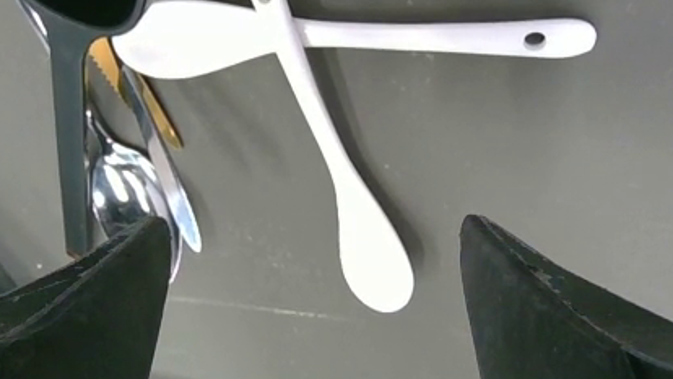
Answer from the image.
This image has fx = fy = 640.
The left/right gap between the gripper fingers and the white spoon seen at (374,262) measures 1.9 cm to the right.
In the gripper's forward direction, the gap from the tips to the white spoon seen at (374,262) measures 2.5 cm.
